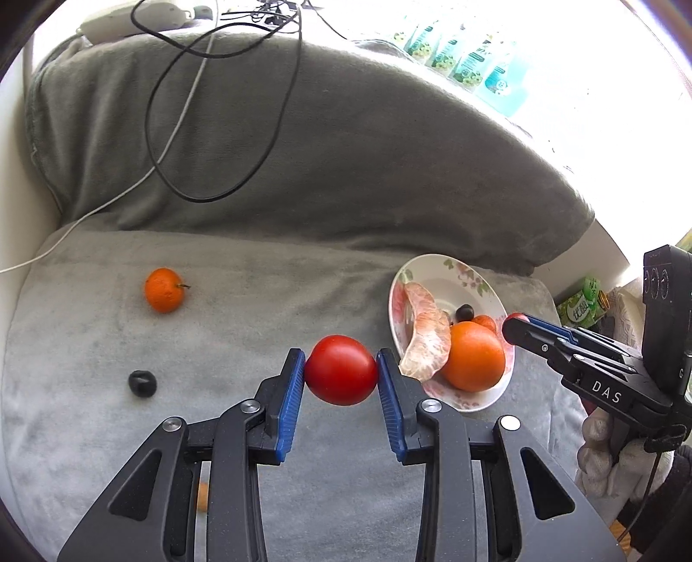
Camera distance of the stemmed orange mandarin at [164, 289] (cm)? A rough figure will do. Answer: About 18 centimeters
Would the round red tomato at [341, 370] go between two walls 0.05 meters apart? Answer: Yes
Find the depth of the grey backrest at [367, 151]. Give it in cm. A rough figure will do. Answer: About 22 centimeters
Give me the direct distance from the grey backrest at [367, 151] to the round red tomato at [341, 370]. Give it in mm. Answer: About 198 millimeters
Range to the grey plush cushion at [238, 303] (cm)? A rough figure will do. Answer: About 22 centimeters
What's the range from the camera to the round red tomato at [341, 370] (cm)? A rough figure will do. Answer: About 10 centimeters
